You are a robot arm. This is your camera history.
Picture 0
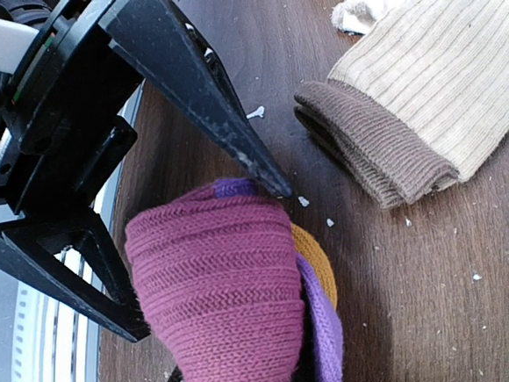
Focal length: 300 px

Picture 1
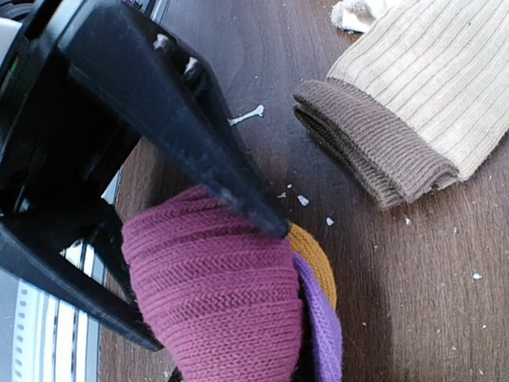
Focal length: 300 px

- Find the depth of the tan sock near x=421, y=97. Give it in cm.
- 9.0 centimeters
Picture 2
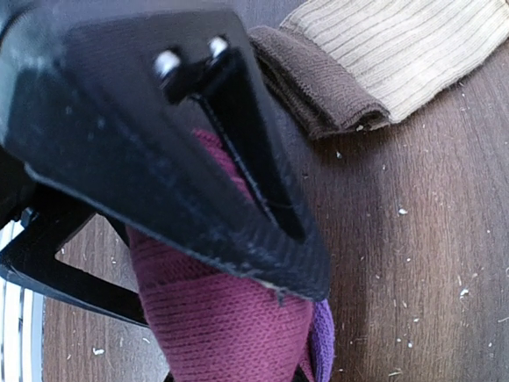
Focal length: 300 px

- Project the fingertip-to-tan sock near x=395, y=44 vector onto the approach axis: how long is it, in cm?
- 5.2 centimeters
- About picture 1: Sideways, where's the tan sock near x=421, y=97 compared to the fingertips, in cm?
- Right 6.9 centimeters
